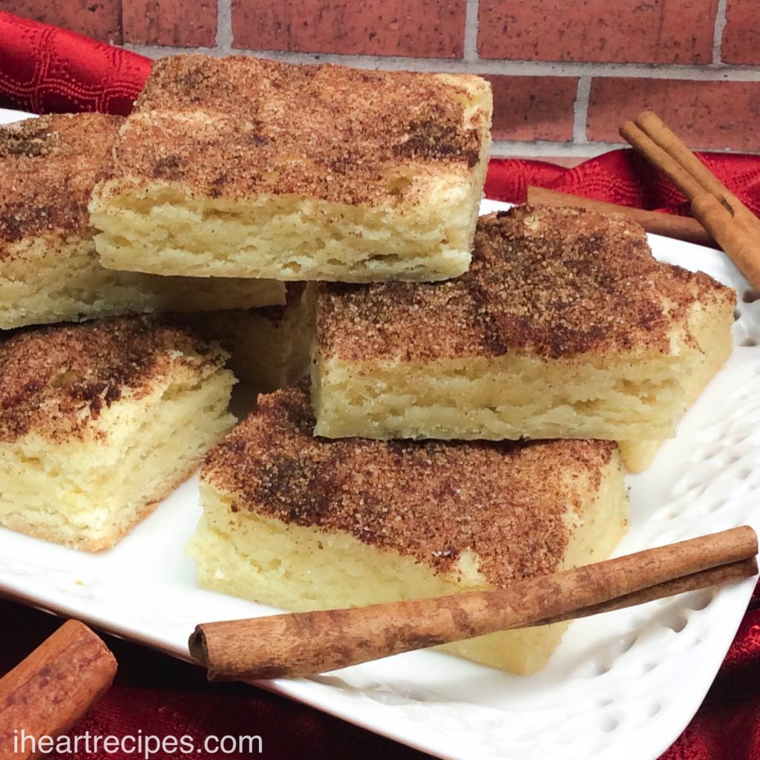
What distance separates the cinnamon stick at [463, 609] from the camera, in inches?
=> 9.1 in.
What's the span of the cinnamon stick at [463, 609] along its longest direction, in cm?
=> 8.5 cm.
